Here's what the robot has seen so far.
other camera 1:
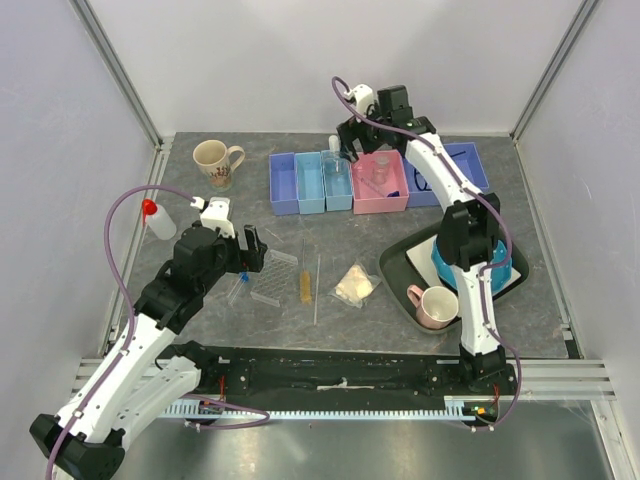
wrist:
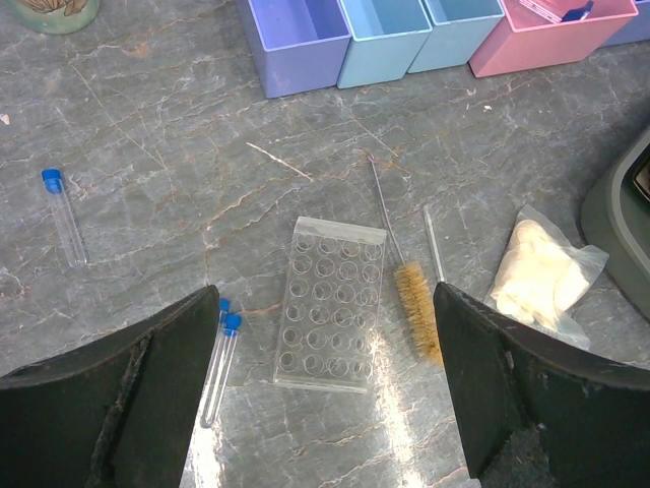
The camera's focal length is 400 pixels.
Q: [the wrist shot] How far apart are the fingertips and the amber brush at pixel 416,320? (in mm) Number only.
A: 213
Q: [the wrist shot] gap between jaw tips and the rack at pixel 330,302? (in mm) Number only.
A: 196
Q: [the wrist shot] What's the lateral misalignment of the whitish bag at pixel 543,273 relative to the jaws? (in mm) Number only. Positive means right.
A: +198
